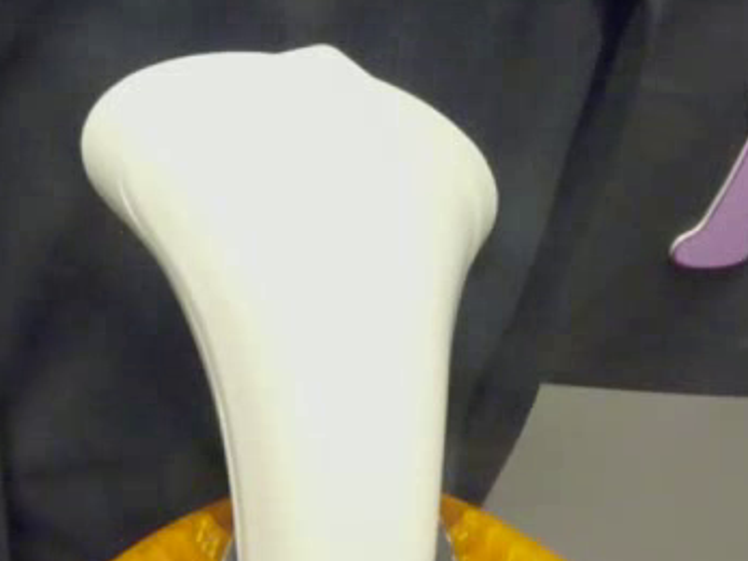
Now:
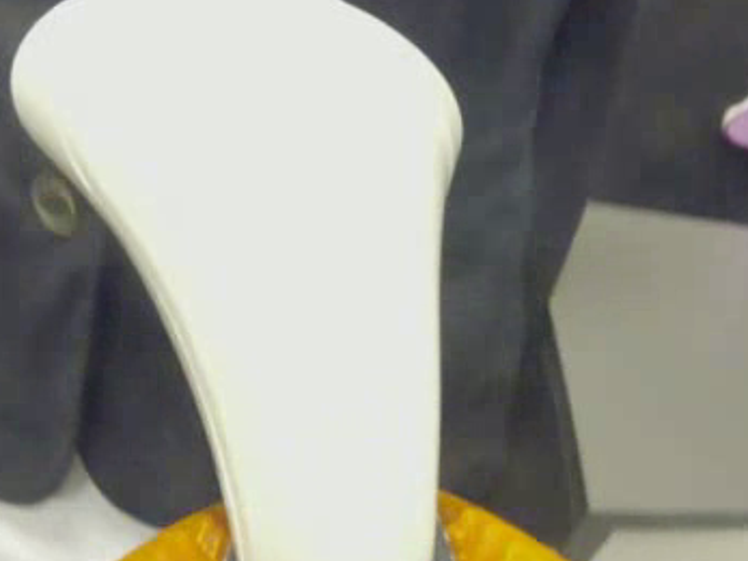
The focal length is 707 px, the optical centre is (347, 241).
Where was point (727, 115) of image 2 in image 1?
[676, 240]
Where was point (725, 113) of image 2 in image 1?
[674, 238]
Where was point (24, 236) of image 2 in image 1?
out of view
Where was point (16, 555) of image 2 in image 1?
out of view
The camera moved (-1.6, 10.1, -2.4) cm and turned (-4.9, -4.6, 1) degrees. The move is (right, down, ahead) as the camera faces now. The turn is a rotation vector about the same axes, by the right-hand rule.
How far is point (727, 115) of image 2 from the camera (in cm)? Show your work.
Match in image 1: (676, 240)
Lens distortion: too large to triangulate
Estimated depth ~ 76.0 cm
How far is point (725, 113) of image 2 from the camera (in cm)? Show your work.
Match in image 1: (674, 238)
Lens distortion: too large to triangulate
Estimated depth ~ 75.4 cm
